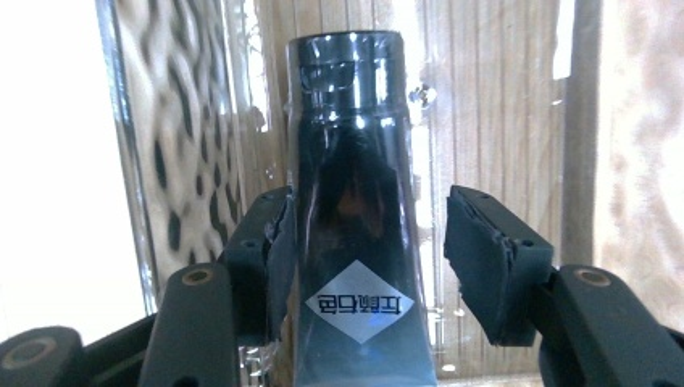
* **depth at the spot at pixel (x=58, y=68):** 13.4 cm
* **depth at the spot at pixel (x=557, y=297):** 6.5 cm
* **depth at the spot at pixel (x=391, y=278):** 8.2 cm
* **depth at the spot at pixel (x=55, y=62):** 13.4 cm
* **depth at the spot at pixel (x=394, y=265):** 8.2 cm
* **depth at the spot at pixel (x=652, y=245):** 12.7 cm
